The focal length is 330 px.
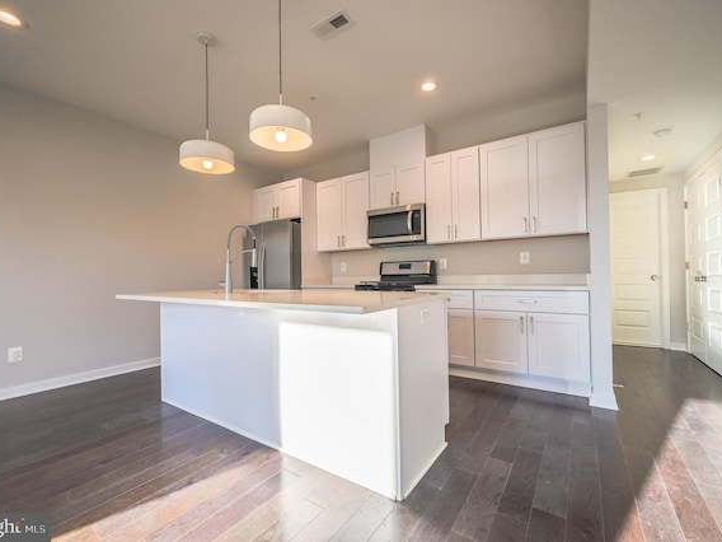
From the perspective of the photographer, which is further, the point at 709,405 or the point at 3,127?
the point at 3,127

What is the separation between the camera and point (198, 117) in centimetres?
351

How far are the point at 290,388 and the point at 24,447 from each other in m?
1.68

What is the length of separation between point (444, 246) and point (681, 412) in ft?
7.84

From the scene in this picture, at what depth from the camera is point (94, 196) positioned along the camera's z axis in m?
3.41

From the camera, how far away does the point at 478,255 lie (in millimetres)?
3571

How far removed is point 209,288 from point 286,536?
3.52 metres

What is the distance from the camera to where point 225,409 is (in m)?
2.23

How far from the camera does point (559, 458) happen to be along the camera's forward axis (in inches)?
68.2

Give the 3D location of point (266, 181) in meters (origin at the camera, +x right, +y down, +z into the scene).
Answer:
(-1.46, -1.39, 5.12)

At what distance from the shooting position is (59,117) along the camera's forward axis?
10.5 feet

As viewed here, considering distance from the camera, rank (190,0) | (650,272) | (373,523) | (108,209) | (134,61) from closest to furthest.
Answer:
(373,523)
(190,0)
(134,61)
(108,209)
(650,272)

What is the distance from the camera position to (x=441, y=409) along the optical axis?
74.2 inches

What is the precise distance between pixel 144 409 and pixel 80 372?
129cm

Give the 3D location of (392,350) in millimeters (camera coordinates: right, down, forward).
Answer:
(142, 354, 1454)

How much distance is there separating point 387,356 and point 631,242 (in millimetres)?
4488

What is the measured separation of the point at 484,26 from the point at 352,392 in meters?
2.50

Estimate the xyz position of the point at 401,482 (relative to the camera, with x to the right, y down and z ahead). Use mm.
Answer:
(180, 937, 1445)

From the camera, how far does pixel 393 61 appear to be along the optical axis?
8.51 feet

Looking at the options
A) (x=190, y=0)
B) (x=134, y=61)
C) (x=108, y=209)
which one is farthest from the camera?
(x=108, y=209)

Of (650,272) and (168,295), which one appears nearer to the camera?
(168,295)

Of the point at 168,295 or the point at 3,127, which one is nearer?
the point at 168,295

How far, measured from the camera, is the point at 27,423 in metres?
2.38
